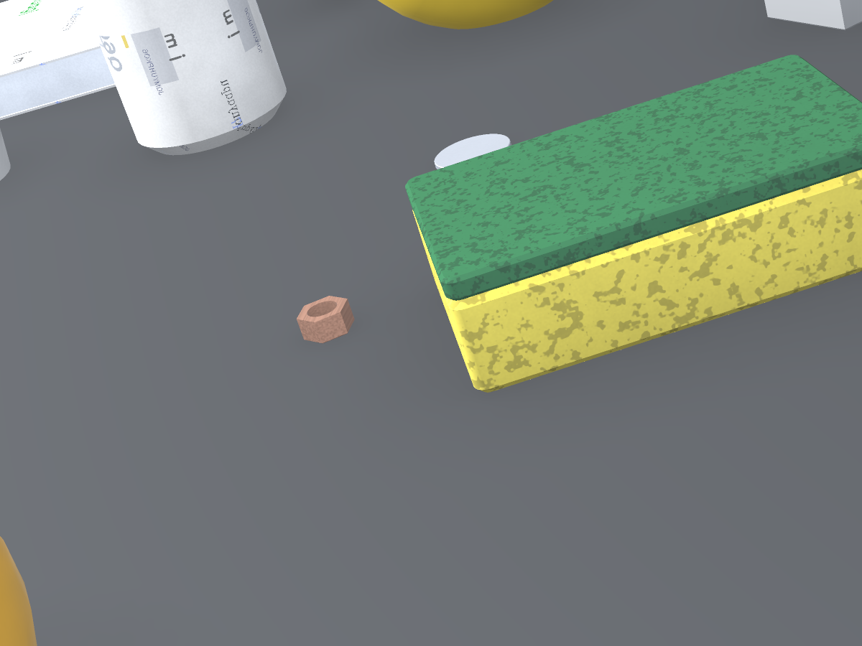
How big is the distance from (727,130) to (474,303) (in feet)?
0.267

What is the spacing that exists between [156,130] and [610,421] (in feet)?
0.988

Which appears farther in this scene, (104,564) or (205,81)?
(205,81)

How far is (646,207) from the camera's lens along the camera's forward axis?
14.60 inches

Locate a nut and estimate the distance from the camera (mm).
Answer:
(325, 319), 429 mm

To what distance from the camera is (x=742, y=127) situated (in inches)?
15.61

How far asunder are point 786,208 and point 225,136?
0.285 m

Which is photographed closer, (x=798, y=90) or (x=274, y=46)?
(x=798, y=90)

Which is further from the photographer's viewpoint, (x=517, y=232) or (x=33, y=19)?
(x=33, y=19)

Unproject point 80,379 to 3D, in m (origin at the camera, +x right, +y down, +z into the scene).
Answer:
(-0.099, 0.016, 0.456)

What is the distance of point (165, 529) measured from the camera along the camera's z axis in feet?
1.210

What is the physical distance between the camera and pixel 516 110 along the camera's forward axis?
0.549 metres

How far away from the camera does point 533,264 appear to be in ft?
1.206

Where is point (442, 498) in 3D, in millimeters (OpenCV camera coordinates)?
(2, 38, 347)

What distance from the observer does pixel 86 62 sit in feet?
2.383

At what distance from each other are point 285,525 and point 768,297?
0.409 ft

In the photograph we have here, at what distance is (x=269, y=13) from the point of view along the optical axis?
30.23 inches

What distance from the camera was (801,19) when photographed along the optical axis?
54.3 cm
